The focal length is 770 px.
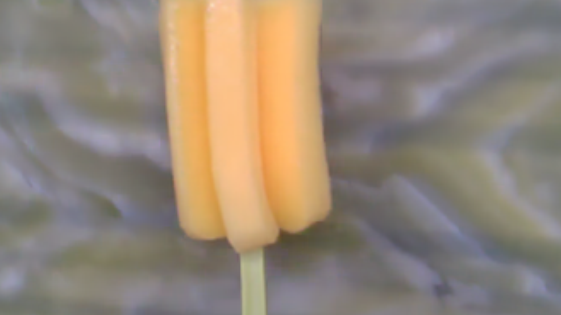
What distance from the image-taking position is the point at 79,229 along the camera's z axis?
284 millimetres

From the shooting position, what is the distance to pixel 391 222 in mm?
270

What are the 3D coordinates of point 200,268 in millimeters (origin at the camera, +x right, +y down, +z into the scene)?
(-30, 41, 284)

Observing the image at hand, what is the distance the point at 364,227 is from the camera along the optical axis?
0.892 feet

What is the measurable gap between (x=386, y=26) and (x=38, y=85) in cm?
11.9

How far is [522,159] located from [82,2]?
0.505 feet

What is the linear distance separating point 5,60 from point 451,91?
150 mm

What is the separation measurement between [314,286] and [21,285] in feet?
0.372

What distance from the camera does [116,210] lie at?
0.280 metres

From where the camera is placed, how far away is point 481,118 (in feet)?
0.836

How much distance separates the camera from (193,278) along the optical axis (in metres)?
0.286

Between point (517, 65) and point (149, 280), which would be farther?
point (149, 280)

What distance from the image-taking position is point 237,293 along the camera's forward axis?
0.935 feet

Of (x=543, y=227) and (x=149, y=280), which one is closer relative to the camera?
(x=543, y=227)

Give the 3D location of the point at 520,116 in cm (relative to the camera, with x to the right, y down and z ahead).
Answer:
(7.8, -1.3, 25.3)

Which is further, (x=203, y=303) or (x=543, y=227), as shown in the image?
(x=203, y=303)

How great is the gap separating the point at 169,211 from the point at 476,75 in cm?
11.6

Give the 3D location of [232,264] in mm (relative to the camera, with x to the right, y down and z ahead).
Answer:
(-18, 40, 282)

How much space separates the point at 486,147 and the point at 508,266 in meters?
0.046

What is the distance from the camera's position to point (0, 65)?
26.6cm

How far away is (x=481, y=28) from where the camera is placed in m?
0.245
